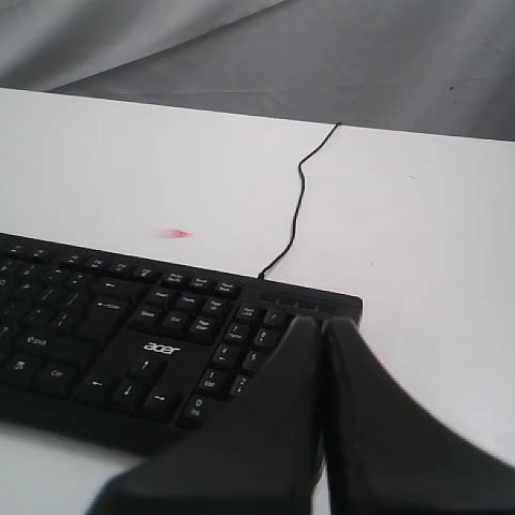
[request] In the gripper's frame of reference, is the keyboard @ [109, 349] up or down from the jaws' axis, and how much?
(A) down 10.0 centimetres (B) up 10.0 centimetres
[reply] (A)
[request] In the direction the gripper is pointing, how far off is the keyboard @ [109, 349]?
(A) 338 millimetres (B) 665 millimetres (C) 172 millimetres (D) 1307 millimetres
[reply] (C)
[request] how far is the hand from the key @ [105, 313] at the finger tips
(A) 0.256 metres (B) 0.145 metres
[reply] (A)
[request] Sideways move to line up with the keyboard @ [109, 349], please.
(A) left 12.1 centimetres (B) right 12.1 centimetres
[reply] (A)
